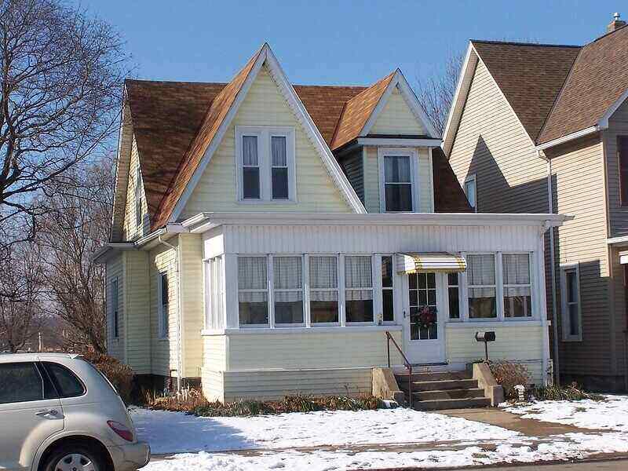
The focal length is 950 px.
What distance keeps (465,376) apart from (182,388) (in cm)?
638

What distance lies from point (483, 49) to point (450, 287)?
414 inches

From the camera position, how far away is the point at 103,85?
25031 millimetres

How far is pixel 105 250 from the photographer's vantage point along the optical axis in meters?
25.5

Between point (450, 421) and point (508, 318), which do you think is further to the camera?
point (508, 318)

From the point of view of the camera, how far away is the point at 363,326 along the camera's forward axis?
2062 centimetres

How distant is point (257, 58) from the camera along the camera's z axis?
73.4 feet

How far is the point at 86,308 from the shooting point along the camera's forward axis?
41812 mm

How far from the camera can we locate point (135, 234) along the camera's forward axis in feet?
84.7

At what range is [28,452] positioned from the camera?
1014 centimetres

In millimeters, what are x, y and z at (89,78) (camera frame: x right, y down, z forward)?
(-5884, -4118, 24734)

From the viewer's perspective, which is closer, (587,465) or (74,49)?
(587,465)

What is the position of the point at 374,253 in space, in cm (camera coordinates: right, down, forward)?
(135, 41, 2092)

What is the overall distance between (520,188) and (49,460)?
1960cm

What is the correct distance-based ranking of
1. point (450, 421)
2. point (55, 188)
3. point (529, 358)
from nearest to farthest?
point (450, 421)
point (529, 358)
point (55, 188)

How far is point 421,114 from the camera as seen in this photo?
78.9 ft

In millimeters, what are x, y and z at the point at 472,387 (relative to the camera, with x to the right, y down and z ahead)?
(3434, 3281, 20422)

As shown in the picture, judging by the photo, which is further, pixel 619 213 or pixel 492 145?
pixel 492 145

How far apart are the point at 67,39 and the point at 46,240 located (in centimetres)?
2026

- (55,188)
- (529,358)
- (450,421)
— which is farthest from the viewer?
(55,188)

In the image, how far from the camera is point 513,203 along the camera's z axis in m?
27.6

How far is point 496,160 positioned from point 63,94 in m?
12.8

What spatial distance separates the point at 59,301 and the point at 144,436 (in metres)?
28.7
